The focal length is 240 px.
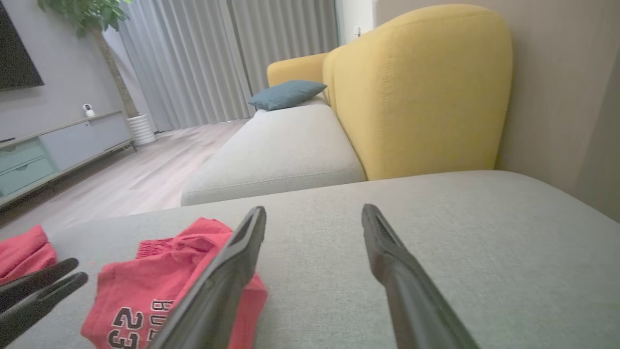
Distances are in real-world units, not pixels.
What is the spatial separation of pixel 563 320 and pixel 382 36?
56.9cm

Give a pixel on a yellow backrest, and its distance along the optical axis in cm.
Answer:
[416, 87], 50.3 cm

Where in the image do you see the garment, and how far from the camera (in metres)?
(160, 272), 0.236 metres

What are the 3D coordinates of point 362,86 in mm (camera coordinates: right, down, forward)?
(142, -291, 646)

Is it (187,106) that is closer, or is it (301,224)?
(301,224)

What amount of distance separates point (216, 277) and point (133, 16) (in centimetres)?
460.3

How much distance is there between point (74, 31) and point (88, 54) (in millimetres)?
249

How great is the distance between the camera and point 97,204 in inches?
62.89

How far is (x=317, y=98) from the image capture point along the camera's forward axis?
189.3 centimetres

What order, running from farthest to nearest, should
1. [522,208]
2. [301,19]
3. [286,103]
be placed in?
[301,19] > [286,103] > [522,208]

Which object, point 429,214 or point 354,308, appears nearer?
point 354,308

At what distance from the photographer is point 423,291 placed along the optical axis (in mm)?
67

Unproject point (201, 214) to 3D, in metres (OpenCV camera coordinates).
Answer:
(-0.215, 0.040, 0.472)

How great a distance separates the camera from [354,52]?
0.794 meters

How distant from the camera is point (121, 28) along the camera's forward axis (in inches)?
125.17

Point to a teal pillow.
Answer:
[285,94]

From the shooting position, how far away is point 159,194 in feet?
5.220

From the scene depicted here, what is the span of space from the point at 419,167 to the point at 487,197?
0.710ft

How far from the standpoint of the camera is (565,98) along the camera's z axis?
410 mm

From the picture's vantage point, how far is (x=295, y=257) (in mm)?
314
